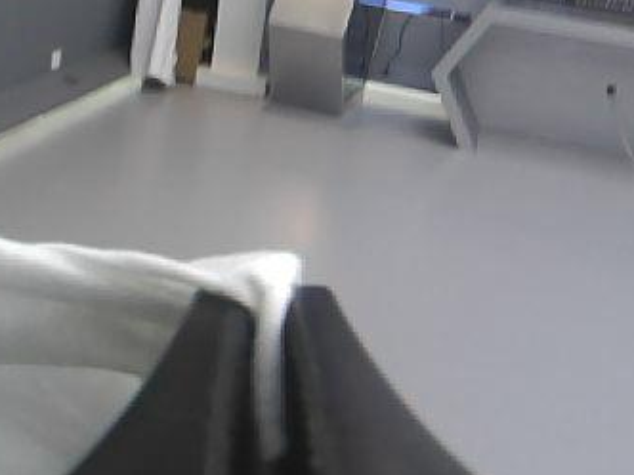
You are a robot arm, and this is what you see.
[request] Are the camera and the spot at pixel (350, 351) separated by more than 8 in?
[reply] Nope.
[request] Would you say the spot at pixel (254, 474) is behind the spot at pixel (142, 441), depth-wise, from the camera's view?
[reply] Yep.
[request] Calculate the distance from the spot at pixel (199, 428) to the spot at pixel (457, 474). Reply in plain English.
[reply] ~0.9 in
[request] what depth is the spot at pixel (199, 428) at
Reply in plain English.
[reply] Close to 3.4 in.
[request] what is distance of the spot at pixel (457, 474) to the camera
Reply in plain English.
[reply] About 3.2 in.
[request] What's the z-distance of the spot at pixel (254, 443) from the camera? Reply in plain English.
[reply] 4.4 in or so.
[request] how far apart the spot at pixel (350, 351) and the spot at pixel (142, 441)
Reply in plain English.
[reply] Approximately 1.0 in.
